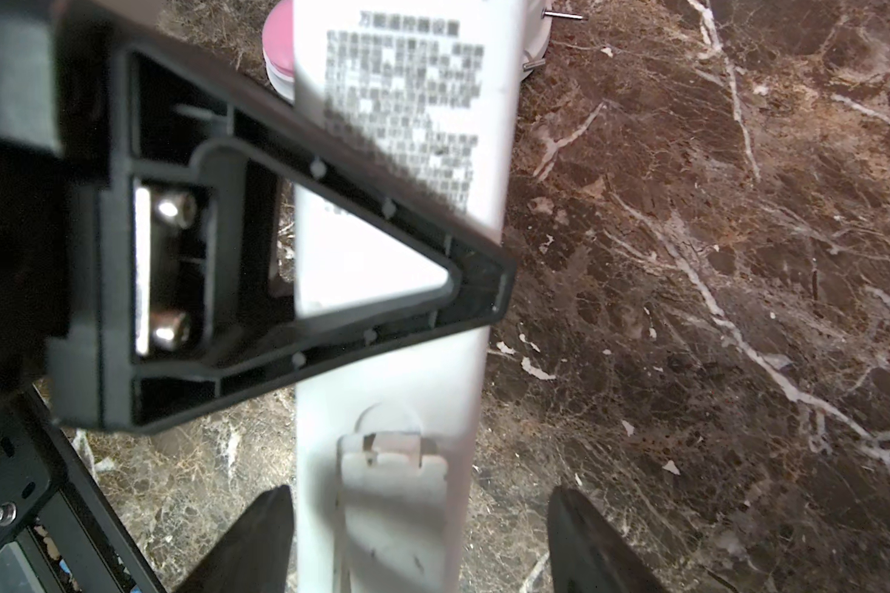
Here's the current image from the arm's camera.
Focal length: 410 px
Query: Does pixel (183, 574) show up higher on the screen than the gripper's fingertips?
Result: no
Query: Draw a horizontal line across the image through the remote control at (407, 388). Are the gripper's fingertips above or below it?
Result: below
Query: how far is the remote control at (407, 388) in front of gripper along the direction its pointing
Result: 1.7 centimetres
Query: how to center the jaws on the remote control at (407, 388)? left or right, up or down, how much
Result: 0.1 centimetres left and 2.0 centimetres up
